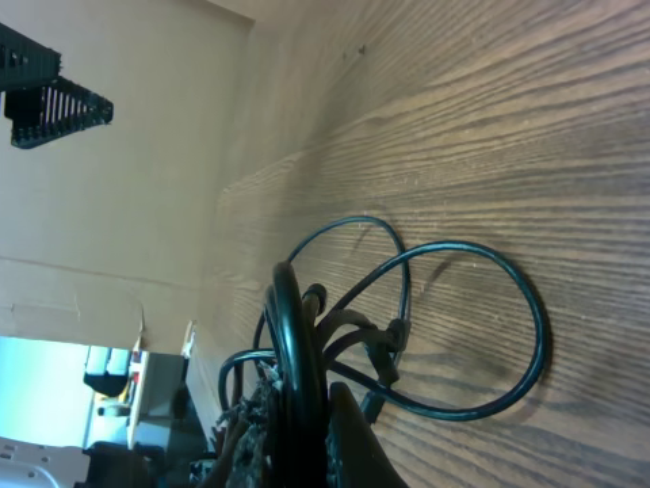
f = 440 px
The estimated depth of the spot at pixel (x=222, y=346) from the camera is 26 inches.
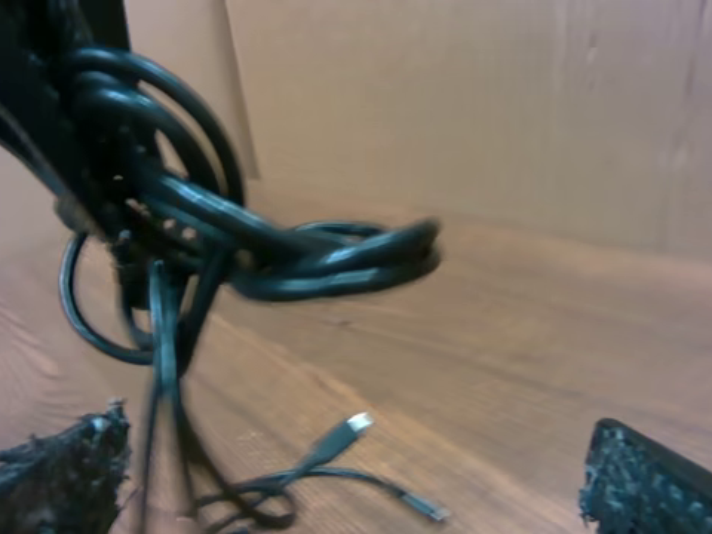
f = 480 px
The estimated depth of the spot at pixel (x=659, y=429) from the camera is 13 inches.
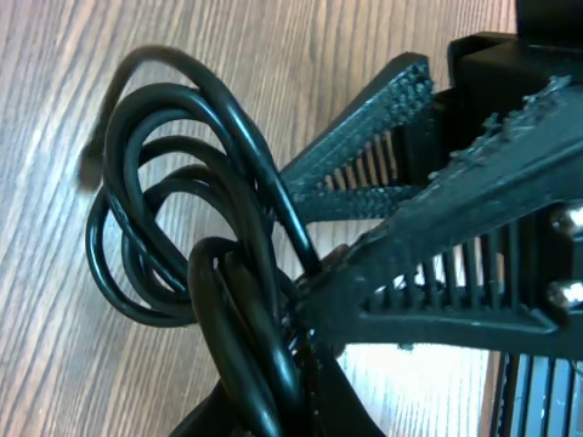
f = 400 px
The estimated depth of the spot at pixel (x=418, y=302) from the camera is 4 inches.
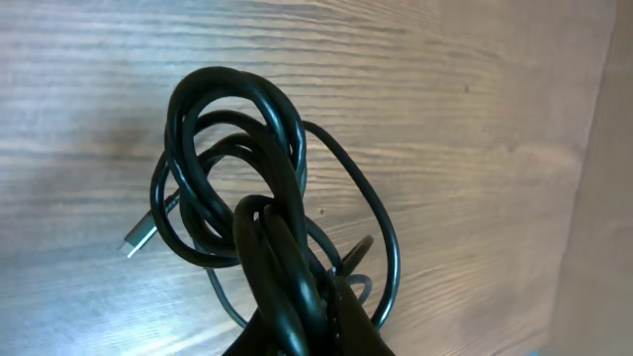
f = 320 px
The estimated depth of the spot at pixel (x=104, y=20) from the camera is 8 inches.
